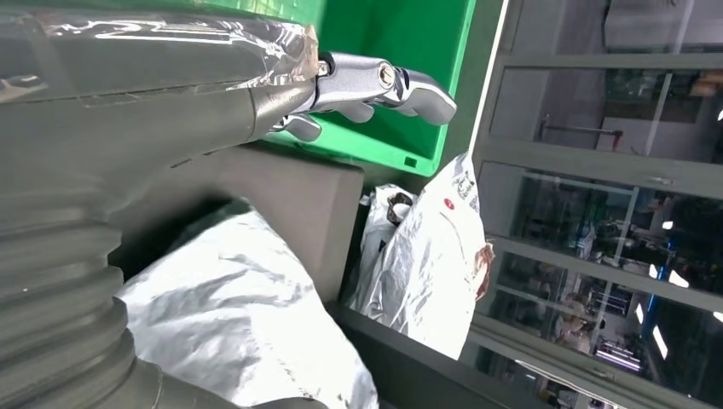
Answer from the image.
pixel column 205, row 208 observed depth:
27 centimeters
